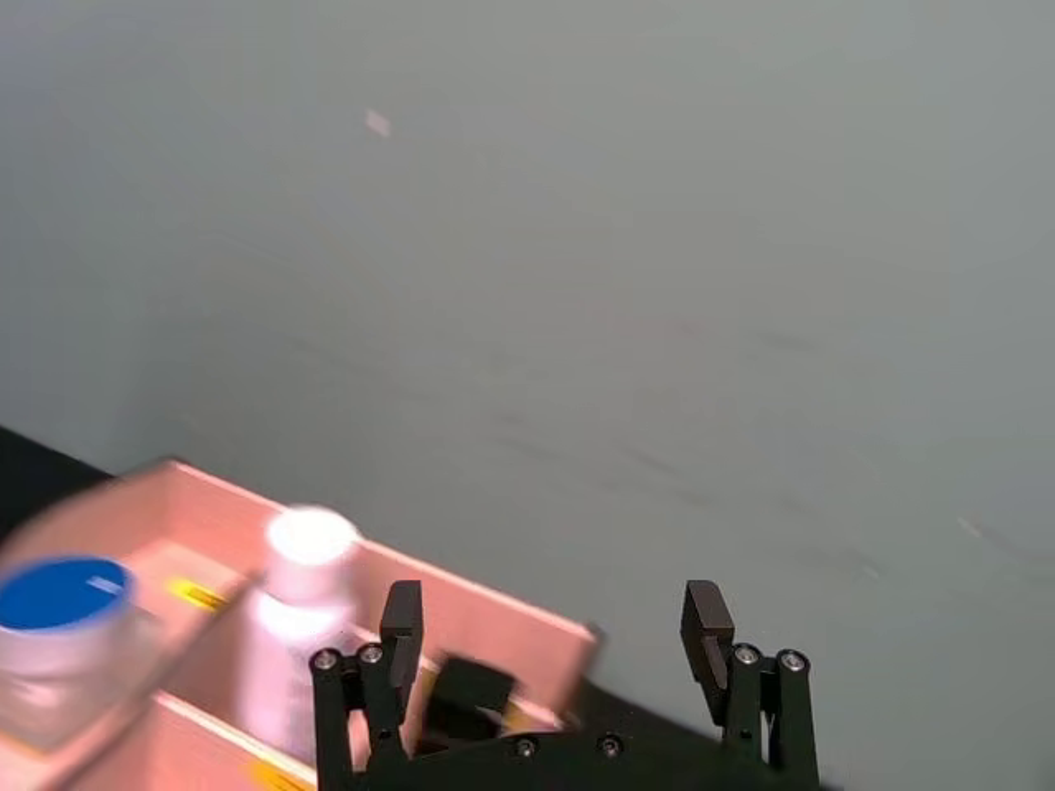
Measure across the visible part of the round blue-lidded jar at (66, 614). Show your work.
True span ~ 4.8 cm
Edges: (66, 556), (66, 674)
Span in the image = 674 - 556 = 118 px
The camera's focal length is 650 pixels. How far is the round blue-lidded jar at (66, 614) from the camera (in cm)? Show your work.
Depth = focal length * true span / span in the image = 650 * 4.8 / 118 = 26.4 cm
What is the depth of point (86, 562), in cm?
27.6
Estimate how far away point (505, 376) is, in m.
0.472
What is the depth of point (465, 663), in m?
0.271
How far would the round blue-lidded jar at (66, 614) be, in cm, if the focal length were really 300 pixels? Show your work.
Depth = focal length * true span / span in the image = 300 * 4.8 / 118 = 12.2 cm
